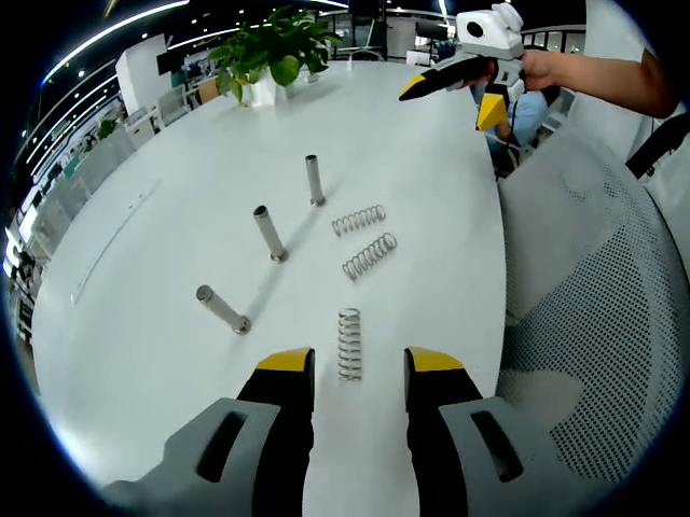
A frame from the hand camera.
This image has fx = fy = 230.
Looking at this photo, would you say point <322, 91> is nearer to the camera than point <174, 157>? Write 1 for yes and 0 for no. Answer: 0
What's the depth of point <446, 289> in this frame? Answer: 18.1 centimetres
Who's closer to the camera, point <432, 226> or point <336, 318>? Answer: point <336, 318>
Order point <391, 341> and point <484, 264> by distance to the camera: which is closest? Answer: point <391, 341>
How far is it from point <336, 318> over to point <322, 91>? Answer: 70.0 centimetres
what is distance between point <174, 157> and point <484, 264> Answer: 63.0 centimetres
